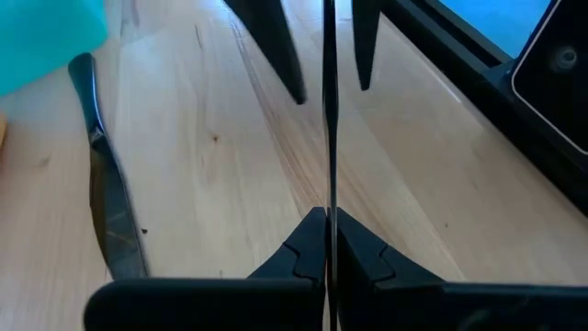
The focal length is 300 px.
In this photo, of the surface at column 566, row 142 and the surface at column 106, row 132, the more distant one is the surface at column 106, row 132.
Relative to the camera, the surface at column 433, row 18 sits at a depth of 7.0 inches.
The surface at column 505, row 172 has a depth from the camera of 4.8 inches.
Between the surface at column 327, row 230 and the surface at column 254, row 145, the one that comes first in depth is the surface at column 327, row 230.
